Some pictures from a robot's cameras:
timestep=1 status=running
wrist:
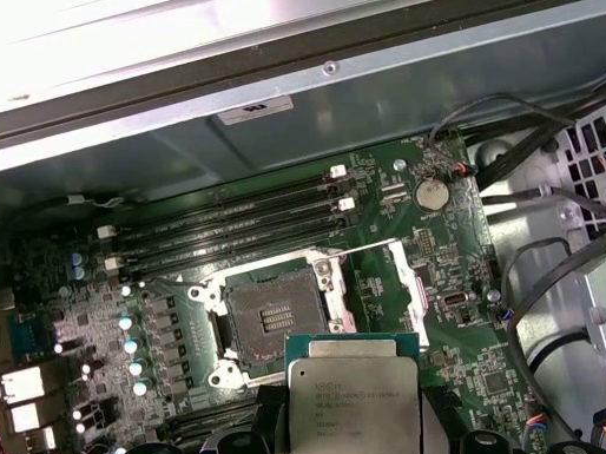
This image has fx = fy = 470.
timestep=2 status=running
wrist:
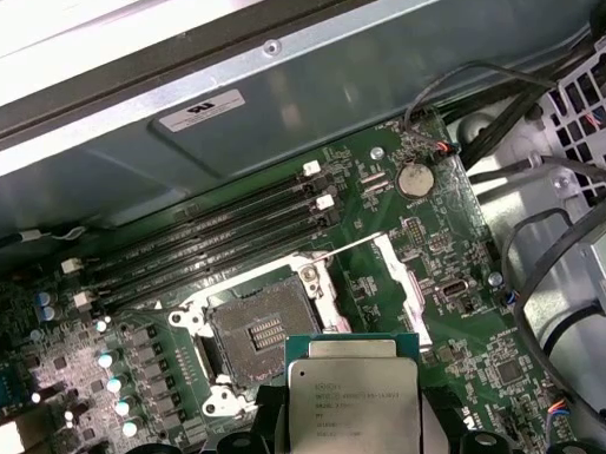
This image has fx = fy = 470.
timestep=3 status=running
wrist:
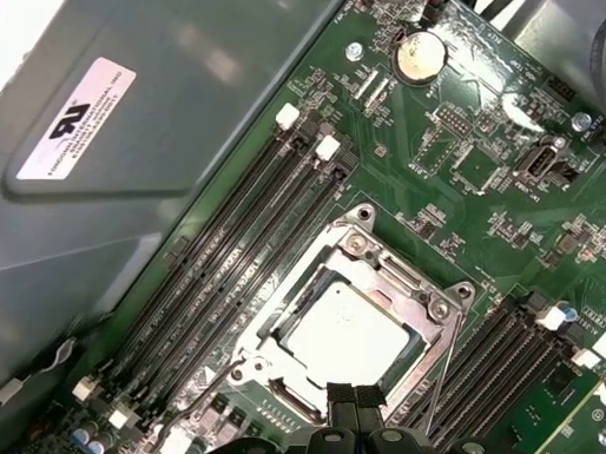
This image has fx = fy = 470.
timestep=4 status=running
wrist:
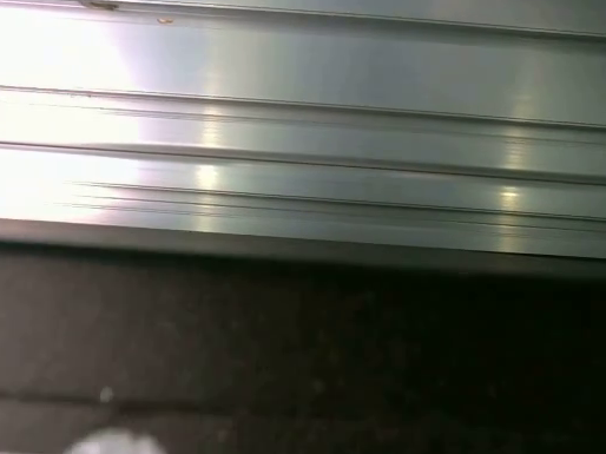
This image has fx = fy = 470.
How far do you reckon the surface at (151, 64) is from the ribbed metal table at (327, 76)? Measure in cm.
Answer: 8.3 cm
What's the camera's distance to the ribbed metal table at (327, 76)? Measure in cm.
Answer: 21.7 cm
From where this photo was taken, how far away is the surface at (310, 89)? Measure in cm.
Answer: 22.0 cm
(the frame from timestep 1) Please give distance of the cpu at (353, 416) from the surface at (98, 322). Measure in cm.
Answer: 21.3 cm
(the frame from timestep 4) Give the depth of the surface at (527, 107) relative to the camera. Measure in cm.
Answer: 21.6 cm
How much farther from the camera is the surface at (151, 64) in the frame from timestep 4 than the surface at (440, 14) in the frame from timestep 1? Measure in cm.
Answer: 7.2 cm
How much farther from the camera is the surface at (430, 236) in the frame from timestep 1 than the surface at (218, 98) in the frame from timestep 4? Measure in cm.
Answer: 6.5 cm
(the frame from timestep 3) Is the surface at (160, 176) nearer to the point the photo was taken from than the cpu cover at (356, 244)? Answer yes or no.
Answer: yes
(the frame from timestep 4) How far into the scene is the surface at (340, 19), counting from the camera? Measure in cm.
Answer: 19.9 cm
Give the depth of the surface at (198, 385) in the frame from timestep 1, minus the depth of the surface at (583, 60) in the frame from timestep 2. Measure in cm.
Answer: 6.8 cm
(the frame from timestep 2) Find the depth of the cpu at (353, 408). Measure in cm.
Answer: 14.5 cm
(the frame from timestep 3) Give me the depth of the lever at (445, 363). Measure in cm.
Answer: 18.7 cm
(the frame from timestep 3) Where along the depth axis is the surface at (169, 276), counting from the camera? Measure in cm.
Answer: 21.2 cm
